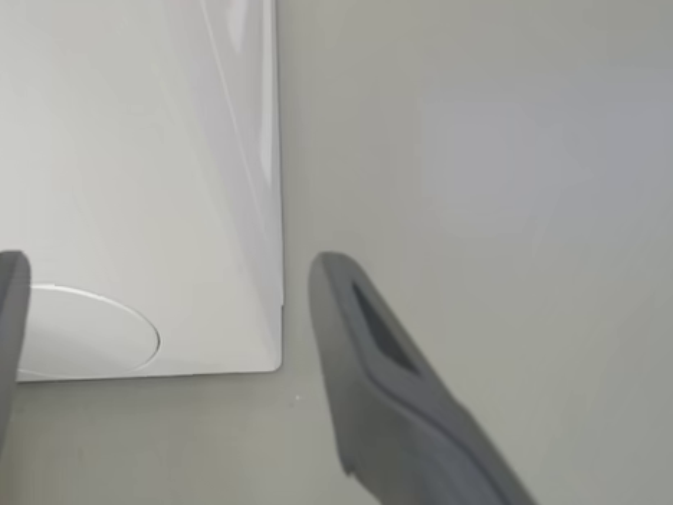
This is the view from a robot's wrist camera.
Q1. What margin of depth does the point at (111, 133) have over the point at (391, 346) (metres)? Digits only.
A1. 0.112

Q2. Can you tell how far the round filter cap seen at (89, 331) is from the camera (metres)? Digits only.
A2. 0.307

Q3. Tell me the distance between the point at (577, 51) and the round filter cap seen at (89, 331). Report lengths in metres. Digits only.
A3. 0.364

Q4. Let me know the depth of the point at (574, 322). Report lengths in metres. Digits only.
A4. 0.394

Q5. What's the distance from my viewpoint to the point at (662, 42) (metres)? Digits only.
A5. 0.493

